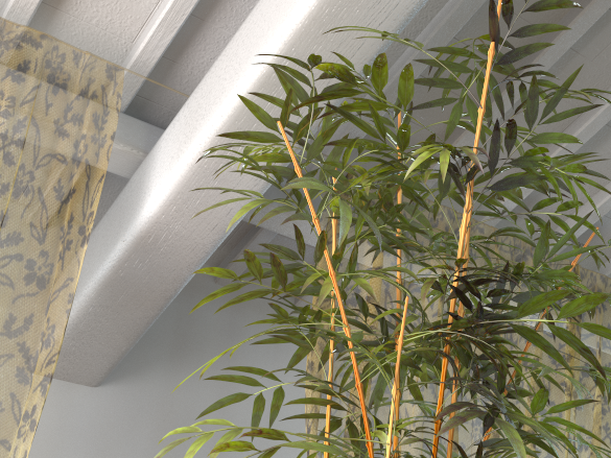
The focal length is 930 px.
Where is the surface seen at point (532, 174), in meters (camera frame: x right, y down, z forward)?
(0.55, -0.13, 2.22)

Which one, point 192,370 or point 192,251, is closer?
point 192,251

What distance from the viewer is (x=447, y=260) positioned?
2.37 meters

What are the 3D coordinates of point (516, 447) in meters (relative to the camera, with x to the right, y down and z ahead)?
(0.41, 0.43, 1.77)

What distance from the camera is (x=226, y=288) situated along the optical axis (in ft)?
6.74

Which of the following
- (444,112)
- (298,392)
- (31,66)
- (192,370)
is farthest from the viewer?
(31,66)

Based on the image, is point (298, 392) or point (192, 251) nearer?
point (192, 251)

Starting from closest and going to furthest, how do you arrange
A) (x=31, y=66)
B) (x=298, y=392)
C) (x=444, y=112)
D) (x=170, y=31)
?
(x=170, y=31) → (x=444, y=112) → (x=298, y=392) → (x=31, y=66)

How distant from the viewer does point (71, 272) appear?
9.49 meters

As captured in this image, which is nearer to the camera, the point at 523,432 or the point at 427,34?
the point at 523,432

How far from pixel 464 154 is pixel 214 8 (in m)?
1.26

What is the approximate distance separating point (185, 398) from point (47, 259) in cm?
604

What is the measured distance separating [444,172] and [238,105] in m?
1.00

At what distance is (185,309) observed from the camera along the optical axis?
4.14 m

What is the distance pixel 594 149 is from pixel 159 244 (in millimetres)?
1935

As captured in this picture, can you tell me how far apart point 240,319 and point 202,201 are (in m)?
1.26

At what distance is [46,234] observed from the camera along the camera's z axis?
9785 millimetres

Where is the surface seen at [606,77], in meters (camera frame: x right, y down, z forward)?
(1.21, -0.61, 3.65)

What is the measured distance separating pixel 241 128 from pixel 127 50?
693 millimetres

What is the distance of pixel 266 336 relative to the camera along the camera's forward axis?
14.2 ft

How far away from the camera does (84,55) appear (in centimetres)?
995

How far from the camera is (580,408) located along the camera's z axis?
349 inches

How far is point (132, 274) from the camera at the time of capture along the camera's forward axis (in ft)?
11.0
